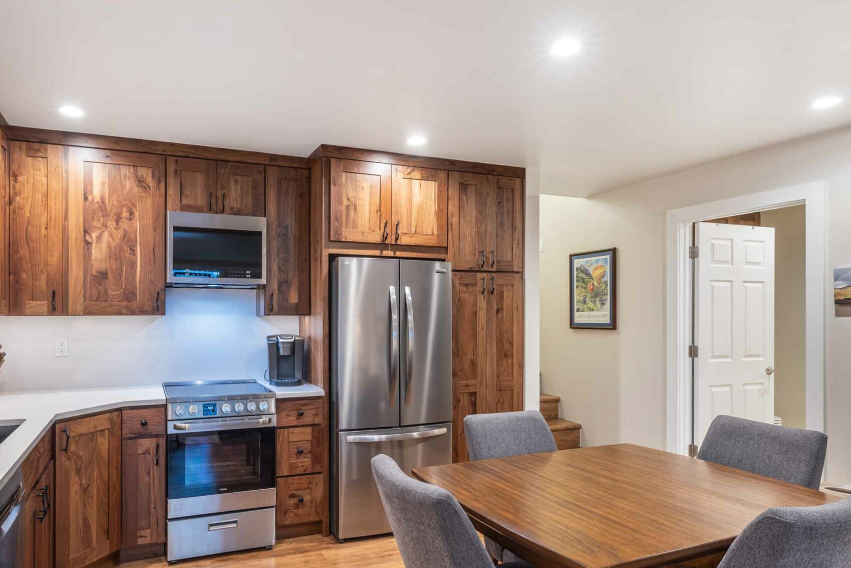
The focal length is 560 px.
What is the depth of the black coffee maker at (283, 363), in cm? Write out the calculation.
Opposite edges: (285, 333), (285, 386)
Physical size ≈ 33.7 cm
Size in pixels = 386 - 333 = 53 px
Depth = focal length · physical size / size in pixels = 560 · 33.7 / 53 = 356.1 cm
